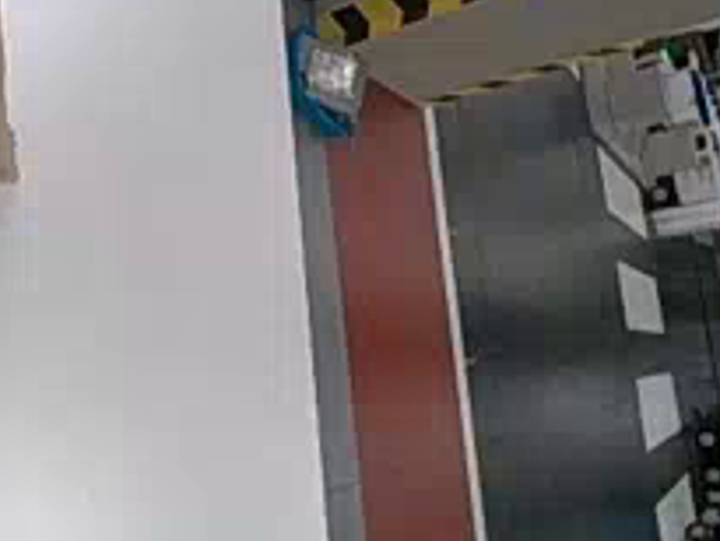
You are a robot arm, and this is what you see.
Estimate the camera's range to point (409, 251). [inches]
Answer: 115 in.
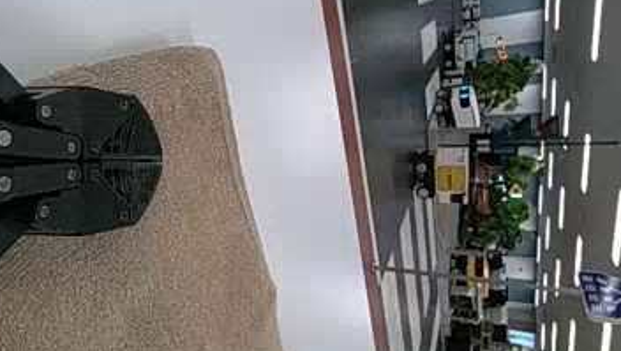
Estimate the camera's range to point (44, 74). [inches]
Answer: 7 in.
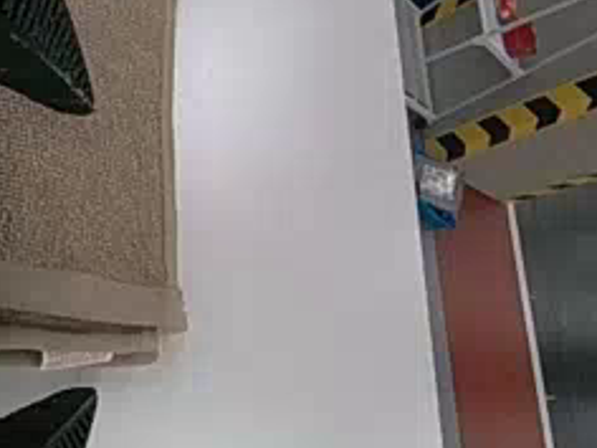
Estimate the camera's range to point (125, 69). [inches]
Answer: 10 in.
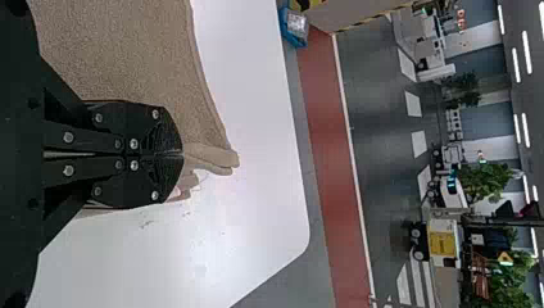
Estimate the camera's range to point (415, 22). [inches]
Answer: 238 in.
